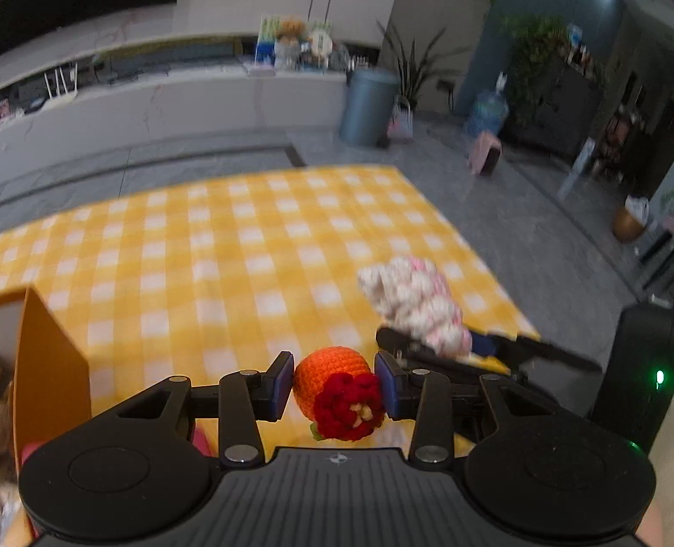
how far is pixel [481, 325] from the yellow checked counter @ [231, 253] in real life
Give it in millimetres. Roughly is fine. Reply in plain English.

Roughly 287 mm in a straight line.

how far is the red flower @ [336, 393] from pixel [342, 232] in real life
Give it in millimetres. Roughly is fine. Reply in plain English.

Roughly 295 mm in a straight line.

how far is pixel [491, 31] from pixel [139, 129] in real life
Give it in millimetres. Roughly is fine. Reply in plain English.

Roughly 2177 mm in a straight line.

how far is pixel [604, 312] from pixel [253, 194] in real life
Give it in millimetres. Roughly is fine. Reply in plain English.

Roughly 1403 mm in a straight line.

